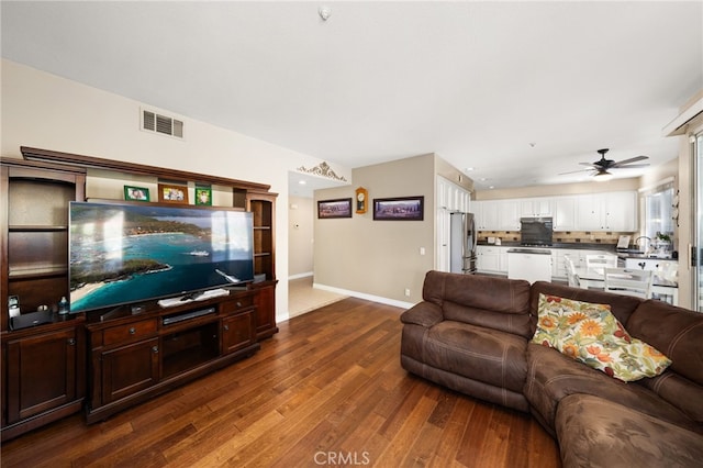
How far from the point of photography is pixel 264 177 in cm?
349

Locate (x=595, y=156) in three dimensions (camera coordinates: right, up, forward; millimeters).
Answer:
(4191, 1328, 4152)

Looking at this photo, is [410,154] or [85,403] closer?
[85,403]

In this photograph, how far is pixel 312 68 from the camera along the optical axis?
1907 millimetres

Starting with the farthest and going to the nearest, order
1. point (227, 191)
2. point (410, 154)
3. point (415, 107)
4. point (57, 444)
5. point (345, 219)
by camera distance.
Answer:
point (345, 219), point (410, 154), point (227, 191), point (415, 107), point (57, 444)

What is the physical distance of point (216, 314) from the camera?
244cm

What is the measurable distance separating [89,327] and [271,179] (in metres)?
2.46

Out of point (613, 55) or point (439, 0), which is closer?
point (439, 0)

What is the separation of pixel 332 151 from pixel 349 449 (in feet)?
11.9

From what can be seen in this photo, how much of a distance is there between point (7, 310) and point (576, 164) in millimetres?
7429

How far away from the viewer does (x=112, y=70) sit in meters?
1.94

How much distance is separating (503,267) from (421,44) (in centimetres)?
683

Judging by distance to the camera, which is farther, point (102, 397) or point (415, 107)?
point (415, 107)

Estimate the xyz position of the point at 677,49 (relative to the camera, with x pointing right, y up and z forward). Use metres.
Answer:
(2.28, 1.29, 1.70)

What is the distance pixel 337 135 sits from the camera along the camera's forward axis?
327 cm

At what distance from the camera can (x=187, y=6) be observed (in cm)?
138

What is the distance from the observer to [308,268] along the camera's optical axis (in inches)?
282

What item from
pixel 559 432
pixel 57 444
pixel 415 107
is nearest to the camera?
pixel 559 432

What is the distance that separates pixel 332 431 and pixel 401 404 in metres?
0.60

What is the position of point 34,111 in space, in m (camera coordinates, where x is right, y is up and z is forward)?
(-2.51, 0.97, 1.92)

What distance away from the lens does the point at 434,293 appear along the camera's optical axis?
8.92ft

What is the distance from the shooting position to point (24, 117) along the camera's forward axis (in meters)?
1.88

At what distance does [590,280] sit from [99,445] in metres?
5.00
